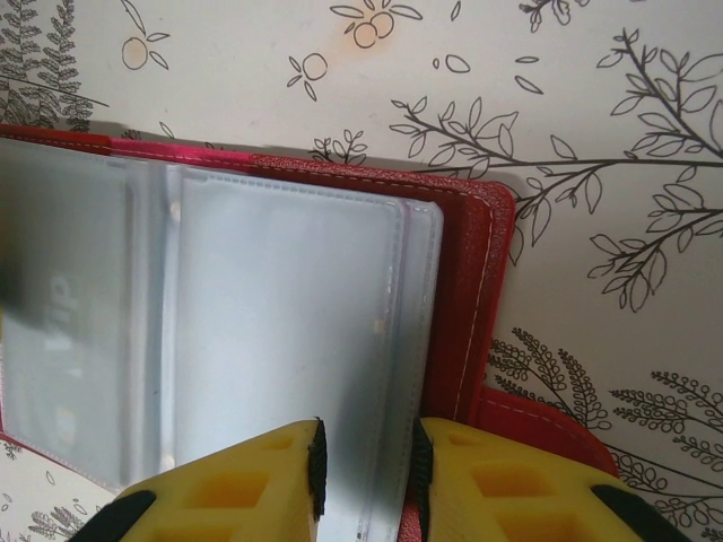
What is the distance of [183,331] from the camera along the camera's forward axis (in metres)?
0.110

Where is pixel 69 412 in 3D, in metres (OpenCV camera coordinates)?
(-0.089, 0.043, 0.131)

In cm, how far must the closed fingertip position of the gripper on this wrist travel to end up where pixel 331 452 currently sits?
1.2

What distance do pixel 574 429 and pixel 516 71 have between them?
70 millimetres

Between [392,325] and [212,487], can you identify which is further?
[392,325]

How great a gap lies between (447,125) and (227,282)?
0.195 ft

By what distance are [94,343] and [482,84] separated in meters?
0.118

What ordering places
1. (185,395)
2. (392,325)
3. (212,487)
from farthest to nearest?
1. (185,395)
2. (392,325)
3. (212,487)

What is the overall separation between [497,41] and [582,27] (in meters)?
0.014

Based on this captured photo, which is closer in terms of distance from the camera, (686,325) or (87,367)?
(686,325)

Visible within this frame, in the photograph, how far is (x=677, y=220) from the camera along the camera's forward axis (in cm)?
7.6

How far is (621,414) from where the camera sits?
84 mm

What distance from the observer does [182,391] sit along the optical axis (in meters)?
0.114

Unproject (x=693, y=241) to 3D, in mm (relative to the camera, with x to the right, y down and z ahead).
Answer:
(57, -5, 75)

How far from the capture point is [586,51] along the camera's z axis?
7.7 centimetres

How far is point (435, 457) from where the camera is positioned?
0.073 metres

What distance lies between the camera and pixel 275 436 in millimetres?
80

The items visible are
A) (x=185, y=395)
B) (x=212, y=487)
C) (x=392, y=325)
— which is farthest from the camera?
(x=185, y=395)

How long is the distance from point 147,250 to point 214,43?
5.2cm

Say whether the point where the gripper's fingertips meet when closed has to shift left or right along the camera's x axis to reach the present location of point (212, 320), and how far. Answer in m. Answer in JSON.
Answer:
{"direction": "left", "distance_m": 0.038}

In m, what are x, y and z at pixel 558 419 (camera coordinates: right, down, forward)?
(0.039, 0.030, 0.087)

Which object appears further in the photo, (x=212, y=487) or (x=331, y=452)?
(x=331, y=452)

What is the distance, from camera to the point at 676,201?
2.97 inches

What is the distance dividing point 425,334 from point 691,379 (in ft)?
0.159

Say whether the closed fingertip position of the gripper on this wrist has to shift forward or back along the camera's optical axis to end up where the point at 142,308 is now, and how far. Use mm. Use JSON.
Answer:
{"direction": "forward", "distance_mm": 19}

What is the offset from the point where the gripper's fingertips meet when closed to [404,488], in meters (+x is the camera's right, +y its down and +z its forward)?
(0.008, 0.012, 0.003)

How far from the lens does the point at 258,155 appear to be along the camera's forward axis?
10.3 centimetres
